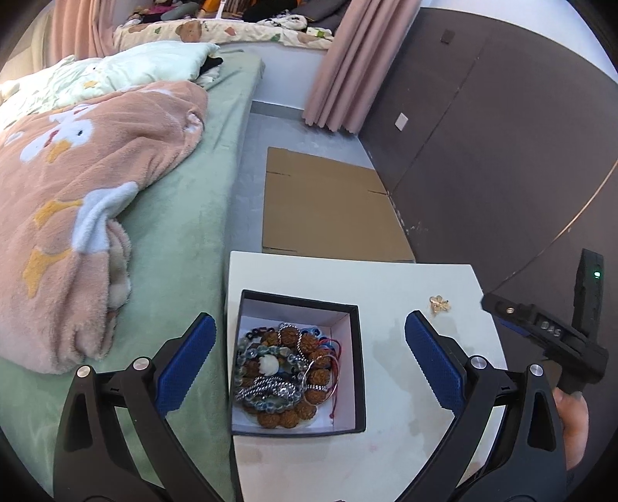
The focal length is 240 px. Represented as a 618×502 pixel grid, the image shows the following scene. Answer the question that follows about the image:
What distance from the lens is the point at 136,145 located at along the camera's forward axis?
26.4 cm

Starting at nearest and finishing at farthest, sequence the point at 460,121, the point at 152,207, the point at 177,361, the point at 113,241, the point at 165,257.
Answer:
the point at 177,361
the point at 113,241
the point at 165,257
the point at 152,207
the point at 460,121

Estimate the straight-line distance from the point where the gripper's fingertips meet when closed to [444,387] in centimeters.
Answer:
8.4

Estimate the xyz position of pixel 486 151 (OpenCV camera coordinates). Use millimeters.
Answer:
(671, -363, 662)

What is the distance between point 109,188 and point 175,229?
10.6 centimetres

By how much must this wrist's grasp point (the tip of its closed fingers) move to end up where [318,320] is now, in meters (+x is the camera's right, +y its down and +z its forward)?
(0.009, 0.039, 0.102)

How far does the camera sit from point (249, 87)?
2.172 ft

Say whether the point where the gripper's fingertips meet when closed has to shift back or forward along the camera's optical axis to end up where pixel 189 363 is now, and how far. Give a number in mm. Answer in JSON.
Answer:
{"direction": "back", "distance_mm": 53}

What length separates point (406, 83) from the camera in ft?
3.587

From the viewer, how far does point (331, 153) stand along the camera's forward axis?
54.90 inches

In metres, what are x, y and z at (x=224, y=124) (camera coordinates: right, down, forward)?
(-0.188, -0.273, 0.451)

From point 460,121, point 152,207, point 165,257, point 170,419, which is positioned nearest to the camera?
point 170,419

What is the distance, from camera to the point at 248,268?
265mm

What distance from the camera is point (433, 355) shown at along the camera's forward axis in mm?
79

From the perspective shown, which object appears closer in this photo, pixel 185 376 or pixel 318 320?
pixel 185 376

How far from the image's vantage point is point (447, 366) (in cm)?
6.7

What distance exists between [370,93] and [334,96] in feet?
0.848

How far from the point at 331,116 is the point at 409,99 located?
21.58 inches

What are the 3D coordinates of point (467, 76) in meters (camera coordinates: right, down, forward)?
(0.708, -0.767, 0.673)

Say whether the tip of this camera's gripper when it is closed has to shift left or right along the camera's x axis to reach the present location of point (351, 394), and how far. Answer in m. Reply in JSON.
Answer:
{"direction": "right", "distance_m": 0.036}

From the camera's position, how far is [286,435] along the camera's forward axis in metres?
0.131

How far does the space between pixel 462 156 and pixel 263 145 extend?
102.1 cm

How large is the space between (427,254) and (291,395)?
0.969 metres

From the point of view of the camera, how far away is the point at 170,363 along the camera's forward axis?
66 millimetres

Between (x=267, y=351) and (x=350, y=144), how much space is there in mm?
1642

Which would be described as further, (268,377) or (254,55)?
(254,55)

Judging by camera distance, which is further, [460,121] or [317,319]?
[460,121]
